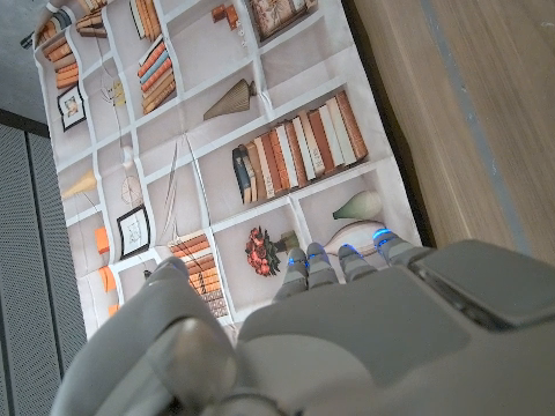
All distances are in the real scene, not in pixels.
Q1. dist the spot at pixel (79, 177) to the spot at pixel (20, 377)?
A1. 90.6 cm

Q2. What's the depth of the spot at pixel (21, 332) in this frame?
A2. 98.4 cm

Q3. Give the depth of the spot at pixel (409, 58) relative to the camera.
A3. 35.6 cm

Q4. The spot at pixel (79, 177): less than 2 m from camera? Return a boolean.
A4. True

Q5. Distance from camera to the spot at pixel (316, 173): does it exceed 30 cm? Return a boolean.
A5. True

